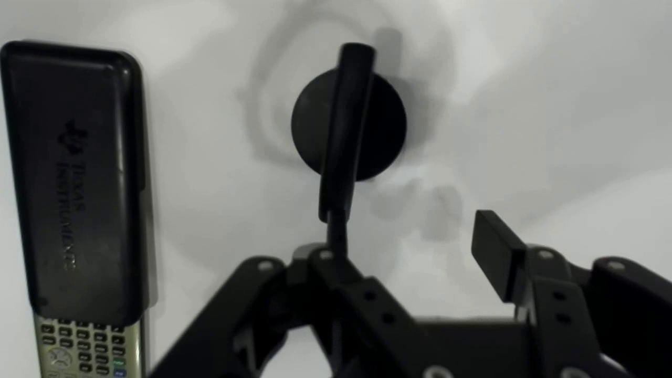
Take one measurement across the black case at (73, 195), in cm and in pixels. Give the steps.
Actual span ≈ 19.3 cm
Endpoints: (71, 47), (75, 320)
Span in the image = √((75 - 71)² + (320 - 47)²) = 273 px
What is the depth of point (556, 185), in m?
0.252
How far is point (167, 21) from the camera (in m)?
0.233
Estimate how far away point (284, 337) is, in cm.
11.7
